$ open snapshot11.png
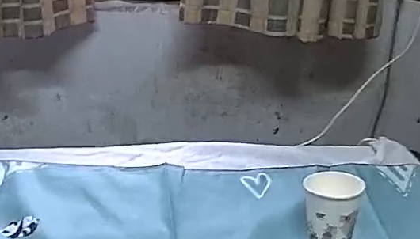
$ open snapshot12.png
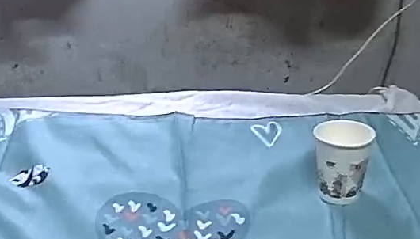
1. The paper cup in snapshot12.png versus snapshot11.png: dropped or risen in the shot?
risen
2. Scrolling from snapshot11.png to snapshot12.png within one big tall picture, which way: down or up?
down
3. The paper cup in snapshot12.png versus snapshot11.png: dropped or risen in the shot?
risen
